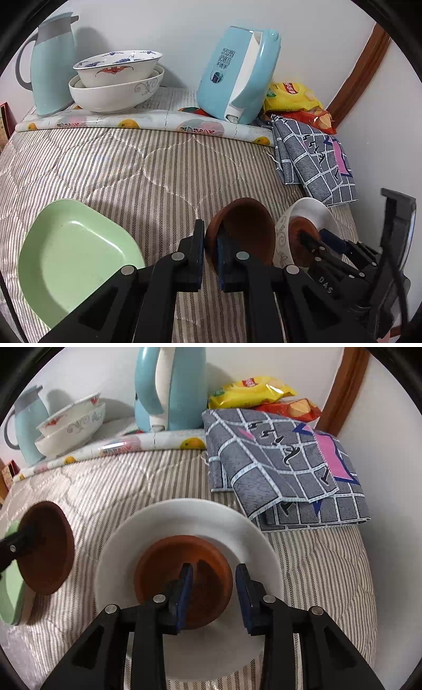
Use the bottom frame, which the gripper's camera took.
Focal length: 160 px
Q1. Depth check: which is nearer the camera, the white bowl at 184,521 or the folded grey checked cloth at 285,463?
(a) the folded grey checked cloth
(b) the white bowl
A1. (b)

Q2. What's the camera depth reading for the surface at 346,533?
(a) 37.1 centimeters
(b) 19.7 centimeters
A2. (b)

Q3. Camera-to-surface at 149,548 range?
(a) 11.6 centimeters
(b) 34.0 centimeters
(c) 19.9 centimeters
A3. (a)

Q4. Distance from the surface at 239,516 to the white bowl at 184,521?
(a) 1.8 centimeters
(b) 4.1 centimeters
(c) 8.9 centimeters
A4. (b)

